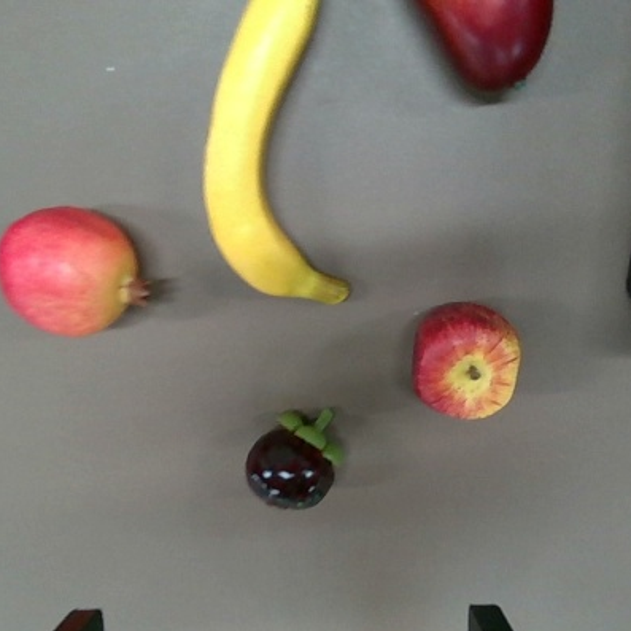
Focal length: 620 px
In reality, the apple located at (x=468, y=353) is 0.062 m wide.
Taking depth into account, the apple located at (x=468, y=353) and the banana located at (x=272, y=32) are 0.202 m apart.
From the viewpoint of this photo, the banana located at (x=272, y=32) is 0.317 m away.
